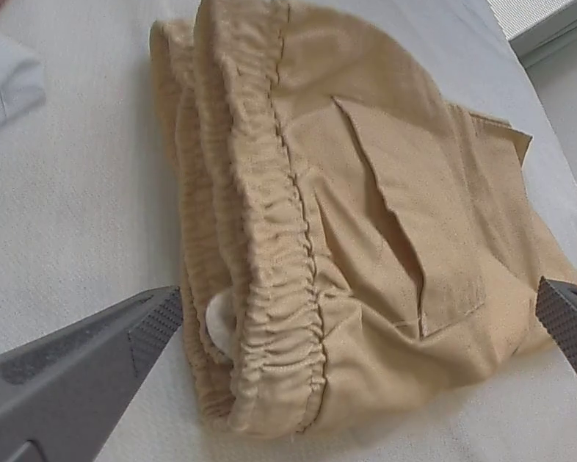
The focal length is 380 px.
Does the point at x=42, y=75 lie beyond 230 millimetres of the camera? (Y/N)
N.
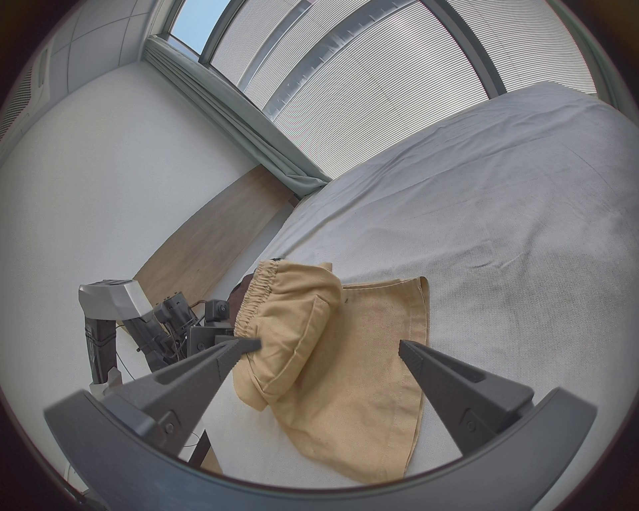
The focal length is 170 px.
Does the point at x=396, y=369 lie beyond 66 millimetres of the camera? (Y/N)
Y.
